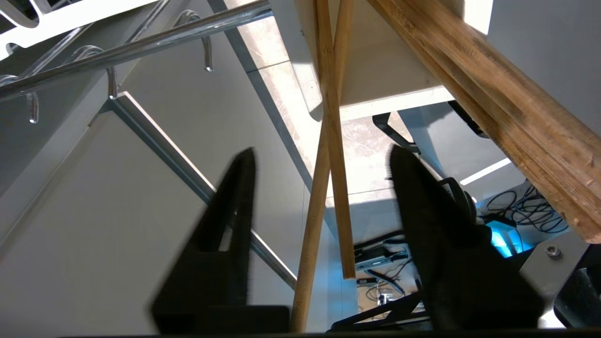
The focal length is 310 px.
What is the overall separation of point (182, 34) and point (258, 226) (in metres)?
0.510

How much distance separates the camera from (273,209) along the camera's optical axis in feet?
2.356

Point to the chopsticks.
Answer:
(328, 141)

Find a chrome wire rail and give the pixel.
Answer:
(141, 47)

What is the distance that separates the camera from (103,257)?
11.77 inches

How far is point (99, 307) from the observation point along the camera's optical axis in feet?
0.935

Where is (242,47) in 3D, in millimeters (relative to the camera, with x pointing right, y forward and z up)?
(-133, 726, 296)

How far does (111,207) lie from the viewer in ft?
1.045

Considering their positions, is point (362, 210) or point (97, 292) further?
point (362, 210)

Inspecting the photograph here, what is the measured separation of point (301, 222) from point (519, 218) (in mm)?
856

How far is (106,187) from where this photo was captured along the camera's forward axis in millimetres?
319

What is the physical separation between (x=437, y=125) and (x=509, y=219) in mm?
831

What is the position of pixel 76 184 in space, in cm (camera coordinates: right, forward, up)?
(-21.3, 29.2, -1.2)

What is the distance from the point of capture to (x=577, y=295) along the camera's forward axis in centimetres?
23.9

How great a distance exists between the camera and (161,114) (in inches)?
16.32

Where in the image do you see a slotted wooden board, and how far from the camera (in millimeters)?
(493, 108), 104 millimeters

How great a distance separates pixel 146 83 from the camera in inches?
15.96

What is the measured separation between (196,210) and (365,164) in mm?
706

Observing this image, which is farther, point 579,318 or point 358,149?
point 358,149

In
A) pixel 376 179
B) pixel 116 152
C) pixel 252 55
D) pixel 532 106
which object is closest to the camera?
pixel 532 106
